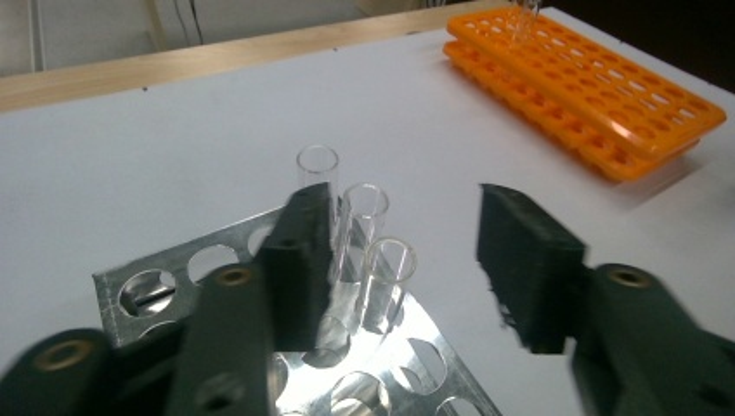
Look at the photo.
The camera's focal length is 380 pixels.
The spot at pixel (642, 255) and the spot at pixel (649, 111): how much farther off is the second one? 4.3 centimetres
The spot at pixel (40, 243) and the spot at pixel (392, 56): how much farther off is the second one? 20.5 centimetres
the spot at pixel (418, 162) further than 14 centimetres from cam yep
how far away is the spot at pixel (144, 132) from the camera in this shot 29.8 centimetres
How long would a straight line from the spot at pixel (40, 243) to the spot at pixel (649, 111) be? 44.9 centimetres
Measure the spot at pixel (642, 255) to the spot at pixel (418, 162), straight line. 17.5 centimetres
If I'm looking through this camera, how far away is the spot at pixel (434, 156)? 31.5 centimetres
